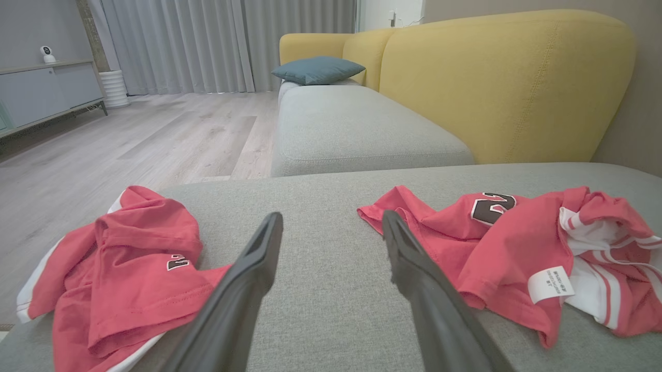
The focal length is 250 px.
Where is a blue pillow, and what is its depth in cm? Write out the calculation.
Location: (315, 70)
Opposite edges: (271, 71), (365, 69)
Apparent span = √((365 - 271)² + (71 - 69)²) = 94 px
True span ≈ 66.7 cm
Distance = focal length · true span / apparent span = 250 · 66.7 / 94 = 177.4 cm
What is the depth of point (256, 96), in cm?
321.2
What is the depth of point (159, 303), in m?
0.19
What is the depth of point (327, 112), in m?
0.89
